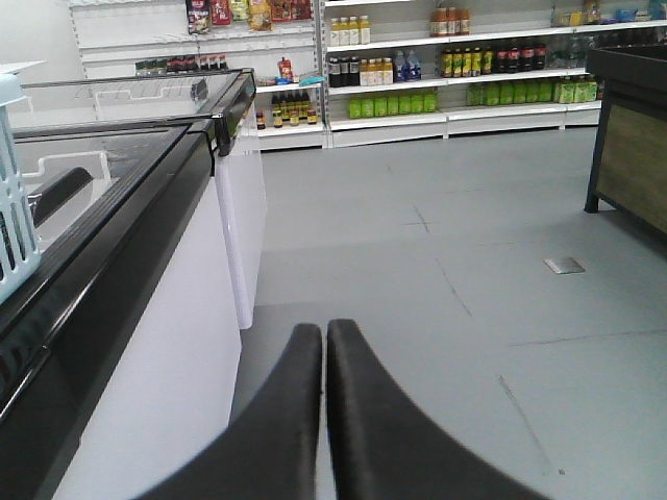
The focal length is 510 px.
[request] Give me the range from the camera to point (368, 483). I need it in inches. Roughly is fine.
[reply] 3in
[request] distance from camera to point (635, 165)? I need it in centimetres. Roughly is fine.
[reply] 211cm
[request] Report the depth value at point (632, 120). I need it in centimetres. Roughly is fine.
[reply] 210cm
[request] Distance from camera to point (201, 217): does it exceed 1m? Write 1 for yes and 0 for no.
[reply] 0
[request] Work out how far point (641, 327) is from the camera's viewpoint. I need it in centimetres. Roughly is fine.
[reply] 163cm
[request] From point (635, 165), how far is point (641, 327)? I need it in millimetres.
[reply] 791mm
